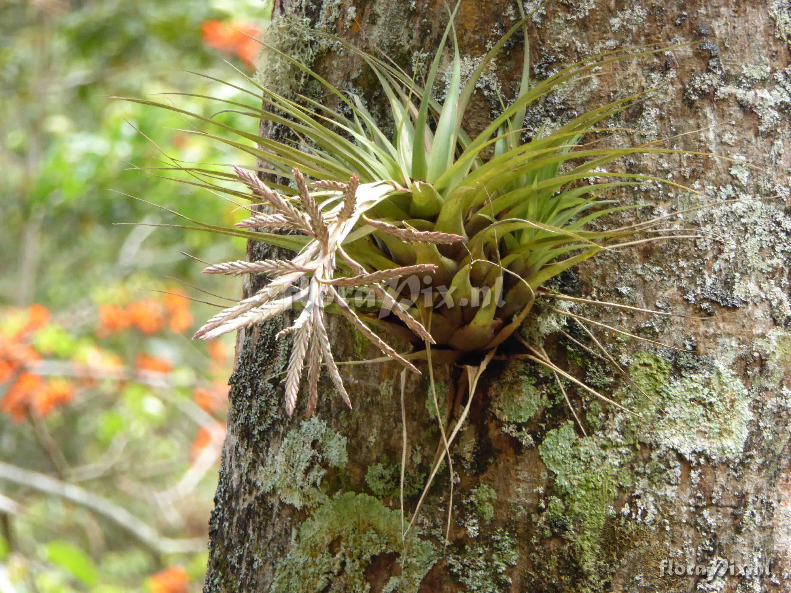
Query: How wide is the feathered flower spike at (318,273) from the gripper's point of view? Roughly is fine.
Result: ~15 cm.
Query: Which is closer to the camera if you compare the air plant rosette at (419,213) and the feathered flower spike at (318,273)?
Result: The feathered flower spike.
